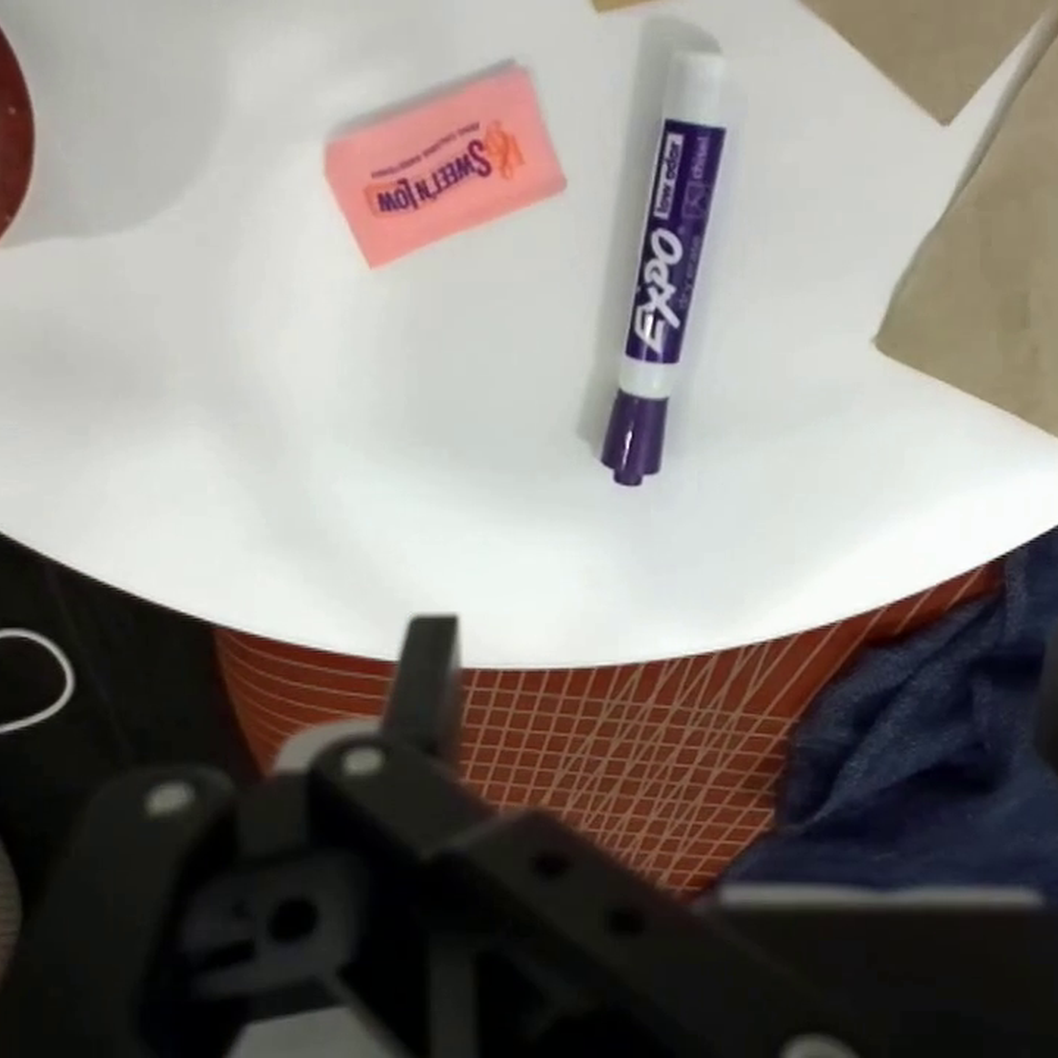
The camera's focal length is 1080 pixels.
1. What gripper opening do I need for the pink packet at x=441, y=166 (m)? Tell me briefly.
To grasp the pink packet at x=441, y=166, the gripper must open about 0.035 m.
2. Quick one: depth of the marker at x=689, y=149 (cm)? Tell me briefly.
Along the camera's viewing axis, the marker at x=689, y=149 is 28.8 cm out.
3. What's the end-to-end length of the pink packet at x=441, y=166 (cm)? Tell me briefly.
At full length, the pink packet at x=441, y=166 measures close to 6.1 cm.
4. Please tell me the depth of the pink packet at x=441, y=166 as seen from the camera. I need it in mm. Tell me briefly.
In this image, the depth of the pink packet at x=441, y=166 is roughly 299 mm.
